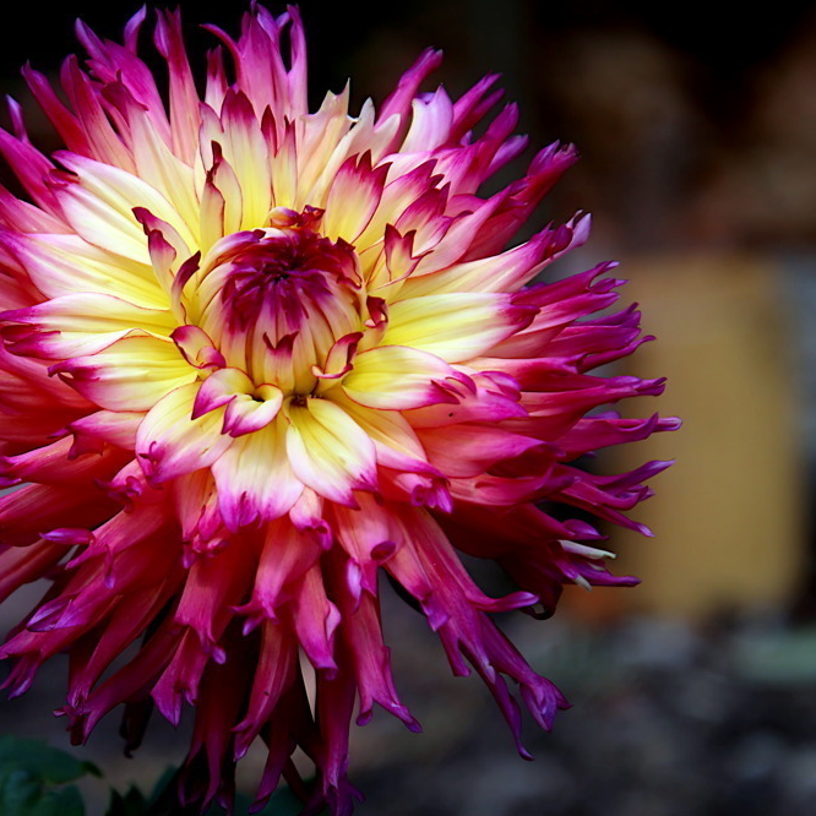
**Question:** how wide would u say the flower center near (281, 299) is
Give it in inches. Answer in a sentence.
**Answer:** For the flower center near (281, 299), the width is 1.1 inches.

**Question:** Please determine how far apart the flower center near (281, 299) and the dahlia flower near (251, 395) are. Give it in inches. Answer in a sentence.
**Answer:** The straight-line distance between the flower center near (281, 299) and the dahlia flower near (251, 395) is 0.8 inches.

